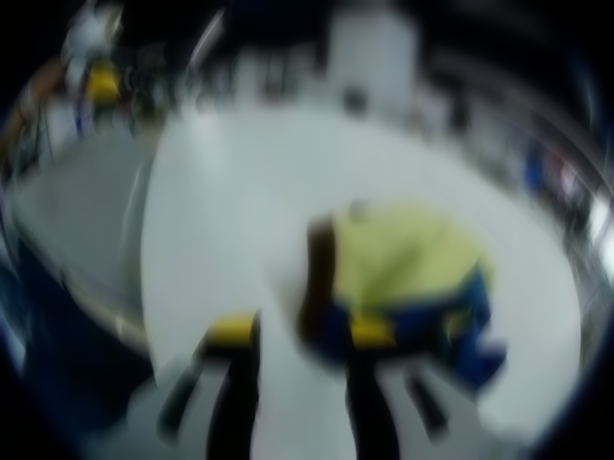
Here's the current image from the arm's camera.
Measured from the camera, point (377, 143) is 598 millimetres away.
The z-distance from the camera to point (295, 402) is 102 millimetres.
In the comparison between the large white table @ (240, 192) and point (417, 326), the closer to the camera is point (417, 326).
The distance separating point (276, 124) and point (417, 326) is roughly 769 millimetres.
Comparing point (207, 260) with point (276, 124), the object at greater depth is point (276, 124).
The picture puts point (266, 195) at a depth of 294 millimetres.
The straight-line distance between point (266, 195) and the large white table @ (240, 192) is 42 millimetres.
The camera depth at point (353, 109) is 2290 millimetres.
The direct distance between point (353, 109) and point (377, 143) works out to 2187 millimetres.
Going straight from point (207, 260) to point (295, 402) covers 157 millimetres.
